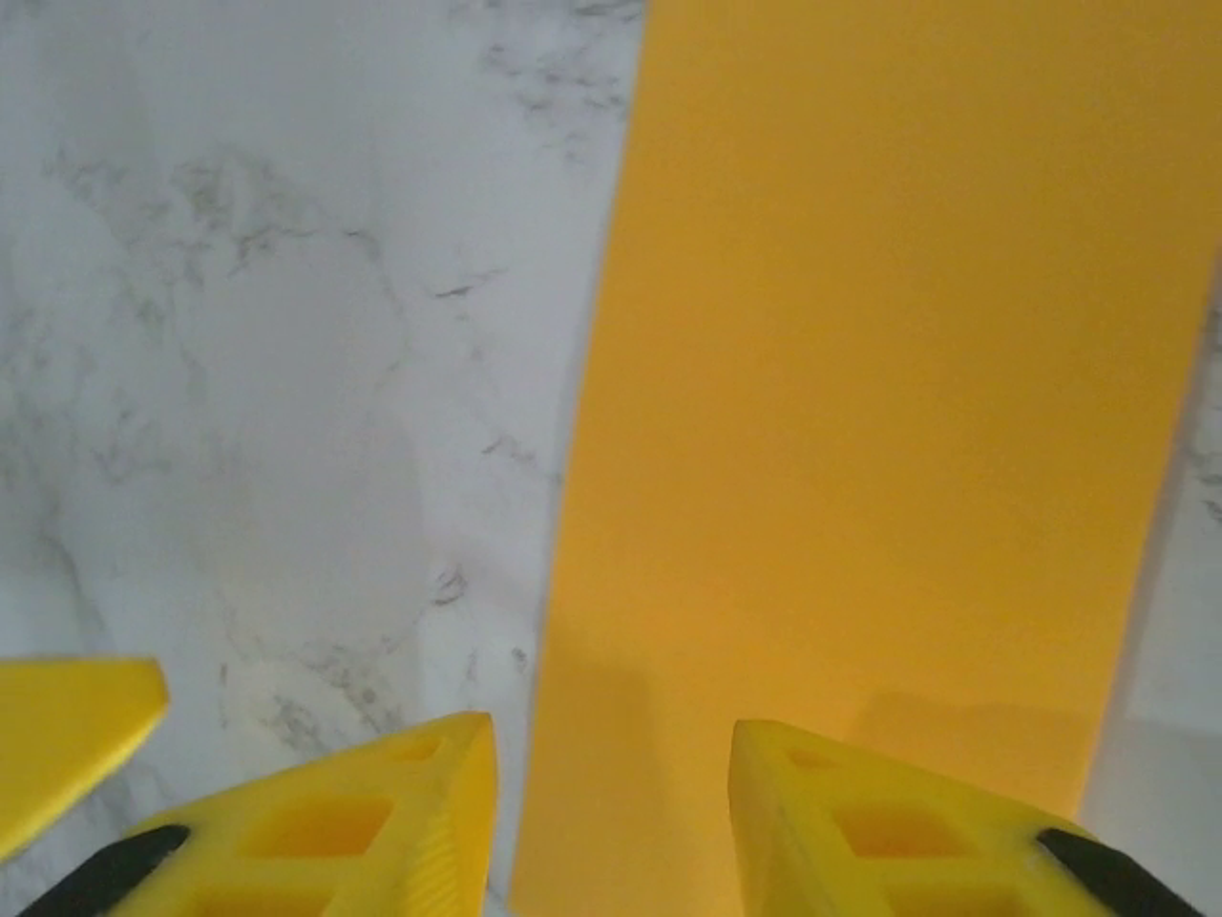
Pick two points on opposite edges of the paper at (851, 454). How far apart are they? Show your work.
True span ≈ 9.8 cm
Edges: (578, 414), (1153, 499)
Apparent span = √((1153 - 578)² + (499 - 414)²) = 581 px
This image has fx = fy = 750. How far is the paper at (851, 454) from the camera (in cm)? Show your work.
Depth = focal length × true span / apparent span = 750 × 9.8 / 581 = 12.7 cm
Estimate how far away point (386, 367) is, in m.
0.196
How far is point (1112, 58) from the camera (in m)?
0.102
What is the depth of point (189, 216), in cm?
26.5
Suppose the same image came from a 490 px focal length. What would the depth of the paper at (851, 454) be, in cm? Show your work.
Depth = focal length × true span / apparent span = 490 × 9.8 / 581 = 8.3 cm
